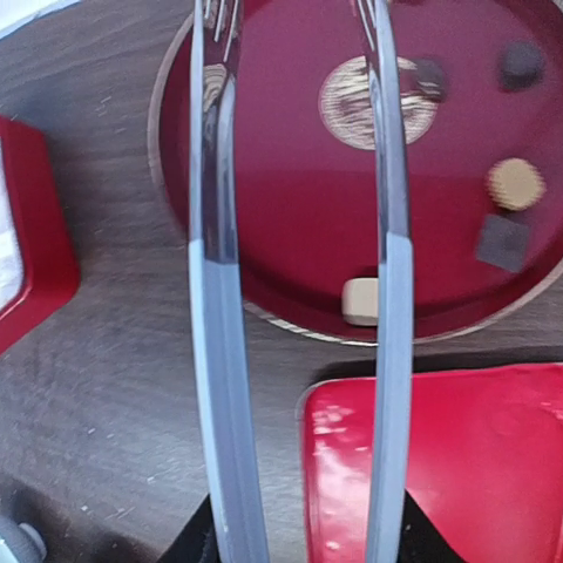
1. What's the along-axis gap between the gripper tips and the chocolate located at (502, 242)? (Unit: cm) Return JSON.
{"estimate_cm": 13.0}
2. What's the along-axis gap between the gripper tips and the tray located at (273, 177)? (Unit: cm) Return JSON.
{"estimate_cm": 19.4}
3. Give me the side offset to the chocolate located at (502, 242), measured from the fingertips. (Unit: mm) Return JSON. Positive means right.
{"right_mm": 109}
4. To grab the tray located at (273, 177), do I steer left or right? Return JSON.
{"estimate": "left"}
